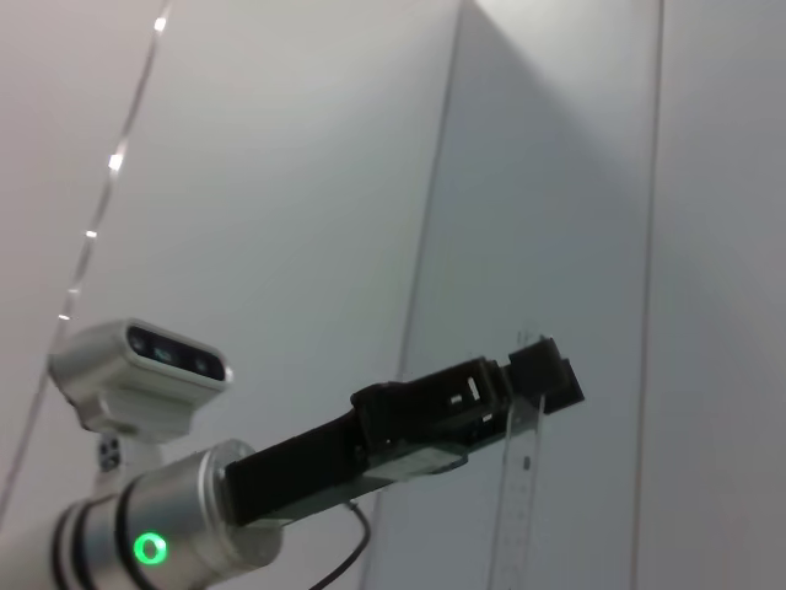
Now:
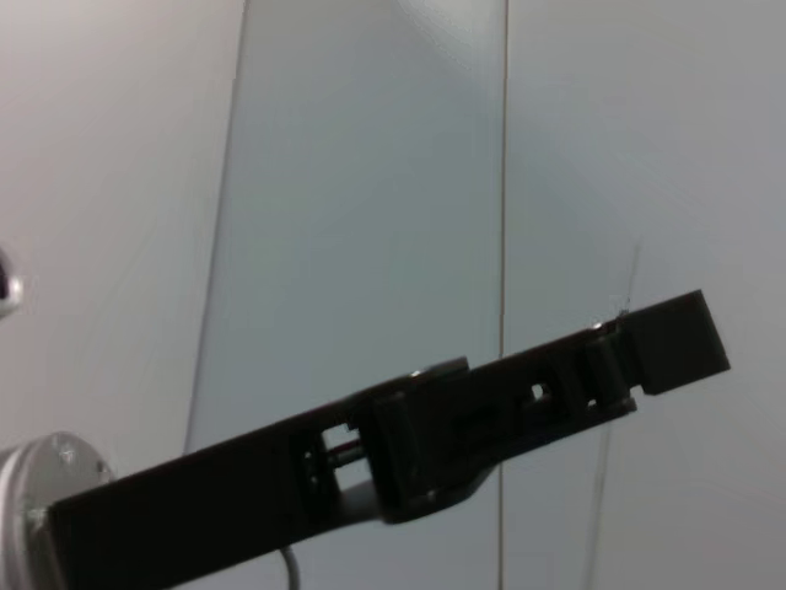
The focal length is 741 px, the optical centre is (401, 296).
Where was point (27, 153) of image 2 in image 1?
[267, 259]
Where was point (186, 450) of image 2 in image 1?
[382, 505]
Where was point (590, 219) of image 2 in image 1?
[728, 314]
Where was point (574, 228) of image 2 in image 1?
[713, 322]
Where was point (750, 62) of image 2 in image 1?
out of view
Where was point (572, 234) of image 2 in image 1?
[712, 328]
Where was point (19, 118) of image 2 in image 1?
[261, 233]
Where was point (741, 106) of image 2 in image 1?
out of view
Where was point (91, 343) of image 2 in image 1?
[309, 410]
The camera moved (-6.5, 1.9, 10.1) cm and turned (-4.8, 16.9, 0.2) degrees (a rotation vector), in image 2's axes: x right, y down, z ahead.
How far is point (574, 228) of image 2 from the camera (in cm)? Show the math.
In image 1: (713, 322)
Lens distortion: small
Corrected for the turn = (713, 322) rotated by (4.8, -16.9, -0.2) degrees = (478, 259)
Shift in x = 478 - 574 = -96 px
Pixels from centre = 478 - 401 = 77 px
Depth = (focal length * move right - pixels from centre * move ahead) / shift = (741 * (-6.5) - 77 * 10.1) / (-96) = (-4816.5 - 777.7) / (-96) = -5594.2 / (-96) = 58.3 cm
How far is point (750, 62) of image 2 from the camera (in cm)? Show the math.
In image 1: out of view, so can't triangulate
Depth ≈ 52.1 cm
